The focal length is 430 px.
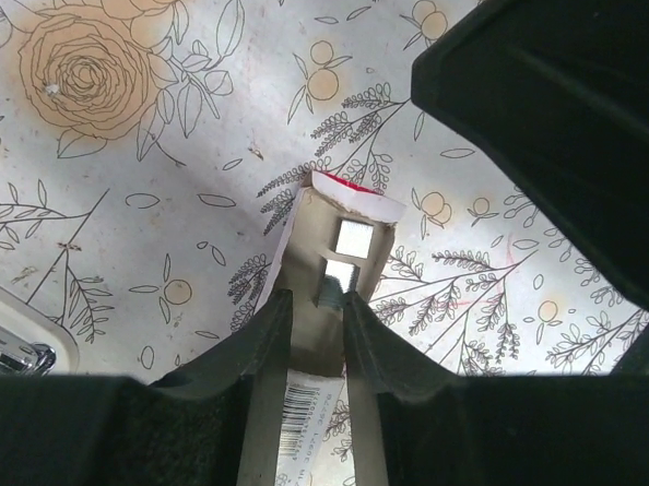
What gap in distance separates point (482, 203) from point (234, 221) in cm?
9.6

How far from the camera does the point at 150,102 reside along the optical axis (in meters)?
0.14

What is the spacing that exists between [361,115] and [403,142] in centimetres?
1.9

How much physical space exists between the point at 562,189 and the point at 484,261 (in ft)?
0.30

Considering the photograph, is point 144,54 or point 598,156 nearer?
point 598,156

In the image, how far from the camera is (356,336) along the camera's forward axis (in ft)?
0.33

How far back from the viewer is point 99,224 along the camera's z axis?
0.14 m

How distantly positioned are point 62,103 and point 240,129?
0.187ft

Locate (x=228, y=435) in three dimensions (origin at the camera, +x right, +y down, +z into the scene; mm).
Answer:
(-12, 24, 53)

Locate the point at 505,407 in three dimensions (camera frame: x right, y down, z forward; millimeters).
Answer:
(14, 13, 33)

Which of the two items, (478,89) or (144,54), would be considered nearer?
(478,89)

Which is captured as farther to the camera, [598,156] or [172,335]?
[172,335]

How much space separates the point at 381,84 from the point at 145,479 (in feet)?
0.48

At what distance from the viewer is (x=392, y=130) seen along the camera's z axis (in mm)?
157

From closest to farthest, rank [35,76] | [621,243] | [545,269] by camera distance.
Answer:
[621,243]
[35,76]
[545,269]

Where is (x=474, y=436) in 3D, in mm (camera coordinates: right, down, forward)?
(11, 14, 31)

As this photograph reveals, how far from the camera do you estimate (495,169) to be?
0.544 feet

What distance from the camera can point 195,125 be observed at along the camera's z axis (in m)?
0.14

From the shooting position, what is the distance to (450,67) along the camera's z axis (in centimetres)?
9.4

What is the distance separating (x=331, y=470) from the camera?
0.17 m

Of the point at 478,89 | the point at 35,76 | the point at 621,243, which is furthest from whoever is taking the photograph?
the point at 35,76

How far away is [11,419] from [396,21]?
0.528 ft

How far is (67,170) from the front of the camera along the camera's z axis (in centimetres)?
13.8
